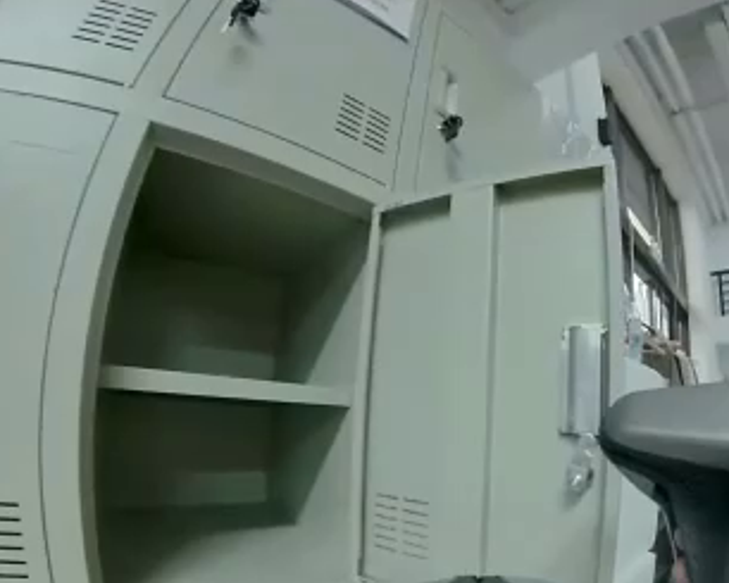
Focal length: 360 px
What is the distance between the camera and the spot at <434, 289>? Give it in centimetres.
35.5

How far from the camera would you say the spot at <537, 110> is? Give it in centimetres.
70.7

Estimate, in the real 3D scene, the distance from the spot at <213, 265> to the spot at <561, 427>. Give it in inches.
25.9

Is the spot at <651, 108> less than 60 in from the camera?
no

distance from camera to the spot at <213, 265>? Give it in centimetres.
70.4

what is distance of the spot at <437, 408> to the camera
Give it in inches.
12.2

